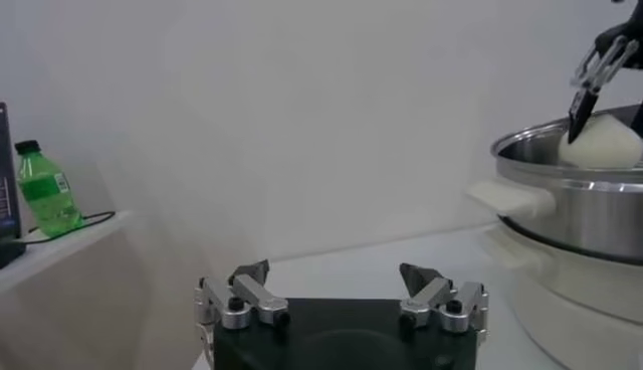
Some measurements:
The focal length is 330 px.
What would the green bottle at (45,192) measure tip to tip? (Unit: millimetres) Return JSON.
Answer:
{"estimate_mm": 173}
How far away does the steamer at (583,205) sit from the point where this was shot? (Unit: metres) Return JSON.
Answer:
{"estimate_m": 0.262}
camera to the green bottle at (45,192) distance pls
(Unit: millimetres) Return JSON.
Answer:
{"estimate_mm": 561}
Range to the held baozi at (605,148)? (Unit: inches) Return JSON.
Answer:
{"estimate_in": 14.3}
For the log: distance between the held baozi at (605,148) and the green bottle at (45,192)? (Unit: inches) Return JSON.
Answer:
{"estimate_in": 32.2}
